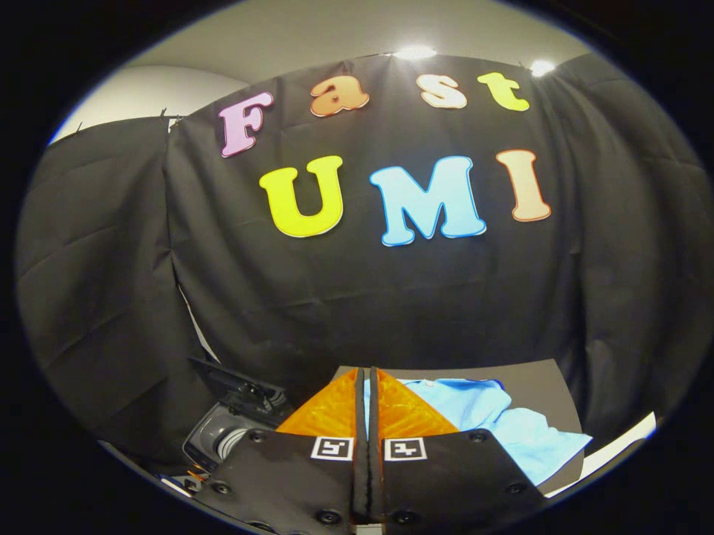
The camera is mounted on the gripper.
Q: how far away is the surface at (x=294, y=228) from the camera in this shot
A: about 85.6 cm
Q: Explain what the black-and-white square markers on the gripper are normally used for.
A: They are normally used to let a camera track the position of the gripper's fingers.
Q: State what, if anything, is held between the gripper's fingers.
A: Nothing; the fingers look closed
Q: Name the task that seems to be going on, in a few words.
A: Possibly handling or folding a cloth
